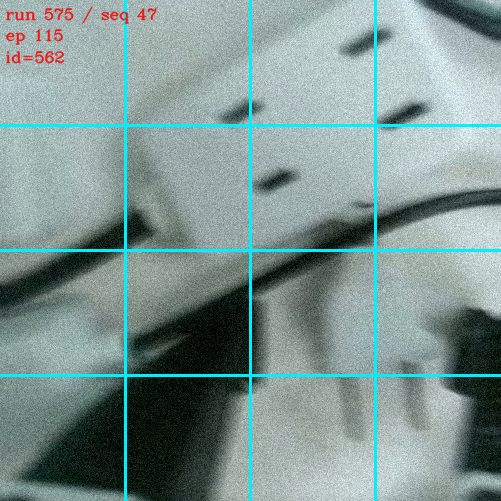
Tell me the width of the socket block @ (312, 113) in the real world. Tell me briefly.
To fit around the socket block @ (312, 113), the fingers should spread 0.030 m.
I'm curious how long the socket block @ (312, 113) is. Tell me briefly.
Measured end to end, the socket block @ (312, 113) is approximately 0.051 m.
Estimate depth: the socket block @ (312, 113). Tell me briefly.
Seen from the camera, the socket block @ (312, 113) lies at a depth of 0.095 m.
